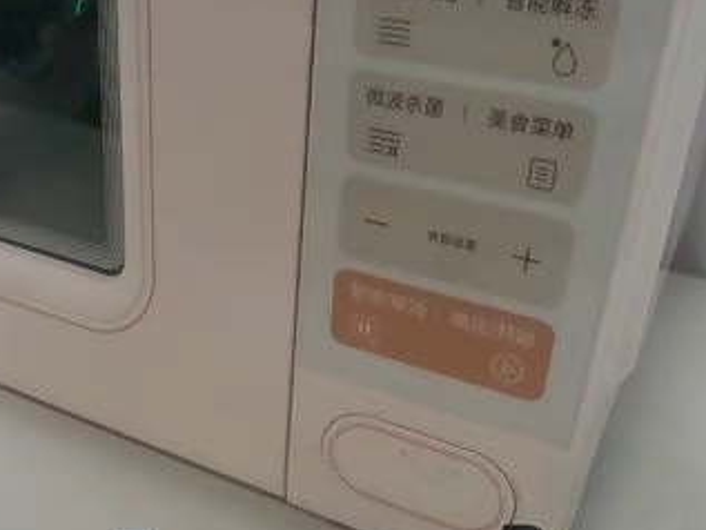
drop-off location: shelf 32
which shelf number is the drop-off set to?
the drop-off is set to shelf 32.
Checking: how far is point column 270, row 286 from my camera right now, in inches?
Around 9.8 inches.
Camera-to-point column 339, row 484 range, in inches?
Around 10.4 inches.
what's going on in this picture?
it's a close-up, tilted view of the front of a pale microwave on a white surface, showing part of its door and a control panel with chinese labels.
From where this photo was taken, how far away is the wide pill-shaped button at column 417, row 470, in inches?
Around 9.8 inches.
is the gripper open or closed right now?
can't tell from this view
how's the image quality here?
a bit blurry and dim
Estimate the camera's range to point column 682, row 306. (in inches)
Around 18.3 inches.
